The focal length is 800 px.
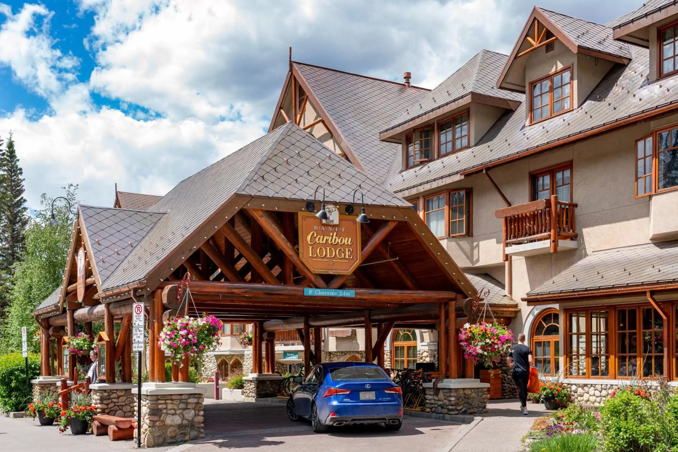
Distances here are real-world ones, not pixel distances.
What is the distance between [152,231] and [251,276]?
4247 millimetres

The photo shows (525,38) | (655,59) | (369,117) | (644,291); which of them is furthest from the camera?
(369,117)

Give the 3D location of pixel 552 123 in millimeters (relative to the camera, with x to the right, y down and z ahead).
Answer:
(6151, -2954, 23000)

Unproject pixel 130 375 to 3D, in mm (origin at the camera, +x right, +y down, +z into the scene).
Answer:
(-4942, 3540, 18938)

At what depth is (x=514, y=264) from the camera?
23.9m

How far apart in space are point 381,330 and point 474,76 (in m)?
10.1

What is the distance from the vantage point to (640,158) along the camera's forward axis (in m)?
19.5

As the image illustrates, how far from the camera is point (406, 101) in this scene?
36.7 m

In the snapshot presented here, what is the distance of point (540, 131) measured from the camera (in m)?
23.3

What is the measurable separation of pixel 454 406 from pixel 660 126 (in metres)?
8.06

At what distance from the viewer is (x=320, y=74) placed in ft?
117

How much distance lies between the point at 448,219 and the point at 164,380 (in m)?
13.1

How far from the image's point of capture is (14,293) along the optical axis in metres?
40.1

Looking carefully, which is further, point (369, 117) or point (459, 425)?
point (369, 117)

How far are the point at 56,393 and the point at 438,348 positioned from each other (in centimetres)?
1066

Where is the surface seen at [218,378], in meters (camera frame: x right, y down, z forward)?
(-4.84, 6.13, 32.06)

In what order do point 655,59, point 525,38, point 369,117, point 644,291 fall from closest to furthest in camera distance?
point 644,291
point 655,59
point 525,38
point 369,117

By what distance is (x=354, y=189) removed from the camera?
18.1 m

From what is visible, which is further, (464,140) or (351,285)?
(464,140)

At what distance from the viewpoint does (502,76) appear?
2442 cm

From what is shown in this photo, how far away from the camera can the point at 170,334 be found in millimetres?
14867

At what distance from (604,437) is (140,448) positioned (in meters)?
8.16
